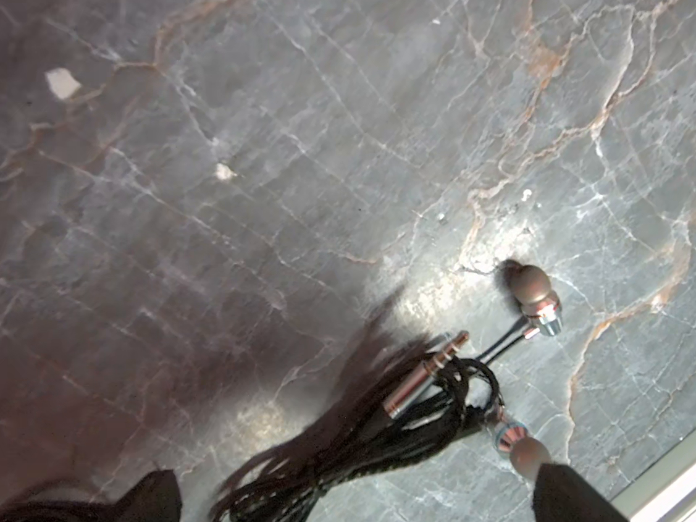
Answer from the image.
Which direction, left or right, do you sweep the earbud near (527,455) to get it farther from the gripper, as the camera sees it?
(A) left (B) right
=> B
Laying a cloth over one half of the frame, right or left, which half leaves the earbud near (527,455) covered?
(A) right (B) left
=> A
